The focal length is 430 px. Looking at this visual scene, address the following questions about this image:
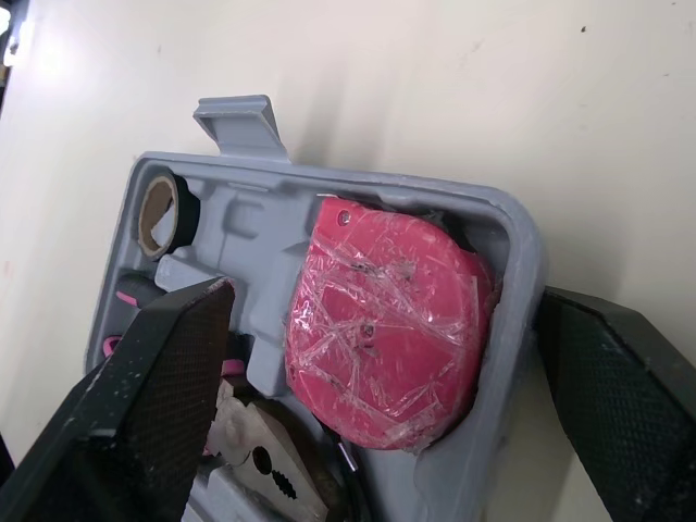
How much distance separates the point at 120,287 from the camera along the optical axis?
203mm

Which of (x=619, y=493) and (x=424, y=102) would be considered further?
(x=424, y=102)

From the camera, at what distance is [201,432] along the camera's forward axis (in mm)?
81

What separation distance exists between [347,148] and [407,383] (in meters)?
0.09

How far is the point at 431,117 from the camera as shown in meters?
0.13

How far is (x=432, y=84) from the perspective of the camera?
0.13m

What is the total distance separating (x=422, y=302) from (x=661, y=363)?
0.04 metres

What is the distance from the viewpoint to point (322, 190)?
12.8 cm

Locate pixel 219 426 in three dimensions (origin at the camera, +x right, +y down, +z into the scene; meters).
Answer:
(-0.043, 0.055, 0.141)

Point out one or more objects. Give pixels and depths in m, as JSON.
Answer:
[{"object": "pink tape measure", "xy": [382, 326], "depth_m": 0.100}]

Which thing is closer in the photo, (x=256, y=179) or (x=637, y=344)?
(x=637, y=344)

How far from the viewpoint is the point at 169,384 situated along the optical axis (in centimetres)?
6.7

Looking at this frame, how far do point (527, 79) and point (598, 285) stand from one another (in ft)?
0.18

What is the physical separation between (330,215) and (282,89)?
0.09m

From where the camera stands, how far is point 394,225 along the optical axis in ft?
0.34

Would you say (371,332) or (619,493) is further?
(371,332)

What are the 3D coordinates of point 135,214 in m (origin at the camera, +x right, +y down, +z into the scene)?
(-0.106, -0.024, 0.210)

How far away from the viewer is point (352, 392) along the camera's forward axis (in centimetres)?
10.3
